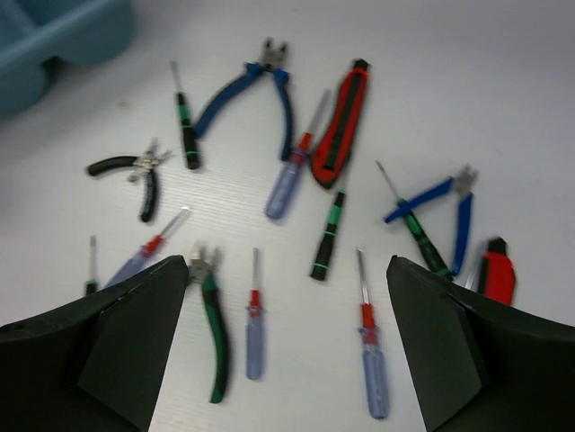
To nudge the green-banded black screwdriver @ (189, 135) with the gripper, which way should the gripper head, left or right, from the camera's view? Answer: Left
Would shifting the gripper to the right, as the camera sees it, shrink its sideways misalignment with the green-banded black screwdriver @ (189, 135)? Answer: No
A graduated filter darkens the photo progressively toward its bottom edge. Which of the black-and-green handle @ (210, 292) or the green-banded black screwdriver @ (189, 135) gets darkened more? Answer: The black-and-green handle
